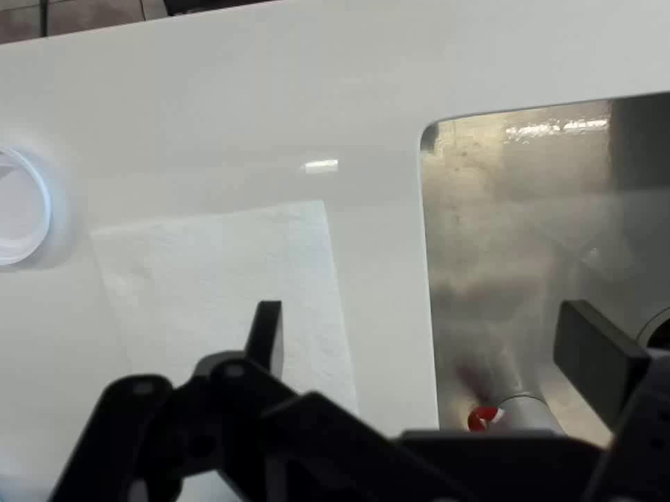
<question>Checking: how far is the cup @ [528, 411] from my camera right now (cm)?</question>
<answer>56.6 centimeters</answer>
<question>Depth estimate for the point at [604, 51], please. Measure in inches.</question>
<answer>13.3 inches</answer>
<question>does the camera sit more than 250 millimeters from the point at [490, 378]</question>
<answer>yes</answer>
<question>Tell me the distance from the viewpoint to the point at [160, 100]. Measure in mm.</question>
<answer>374 millimeters</answer>
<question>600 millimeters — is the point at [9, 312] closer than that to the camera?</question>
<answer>yes</answer>
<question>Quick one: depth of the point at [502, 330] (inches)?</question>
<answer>22.0 inches</answer>
